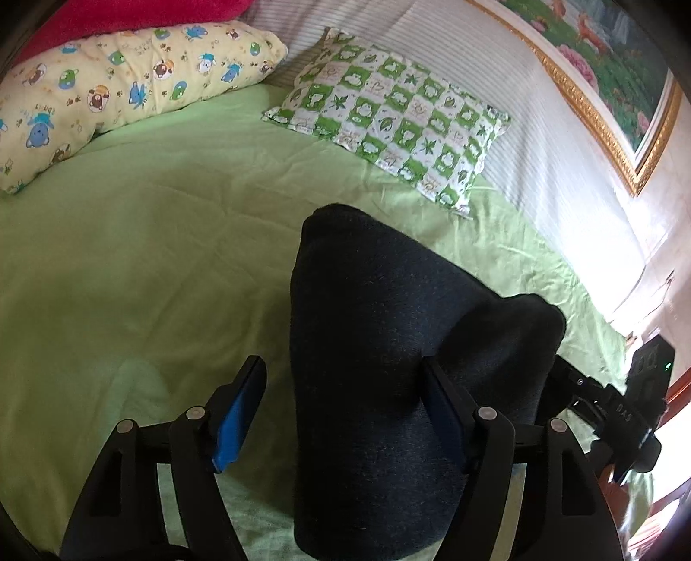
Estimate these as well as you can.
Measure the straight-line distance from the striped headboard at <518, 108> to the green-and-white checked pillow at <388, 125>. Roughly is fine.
11 in.
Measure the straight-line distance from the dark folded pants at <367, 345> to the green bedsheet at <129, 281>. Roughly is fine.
5 in.
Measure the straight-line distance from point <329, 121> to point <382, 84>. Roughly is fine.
4 in.
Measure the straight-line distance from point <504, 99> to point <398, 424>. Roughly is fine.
20 in.
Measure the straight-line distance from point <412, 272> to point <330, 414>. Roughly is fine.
3 in.
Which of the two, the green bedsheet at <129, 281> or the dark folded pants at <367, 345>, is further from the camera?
The green bedsheet.
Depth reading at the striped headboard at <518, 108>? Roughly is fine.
12 in.
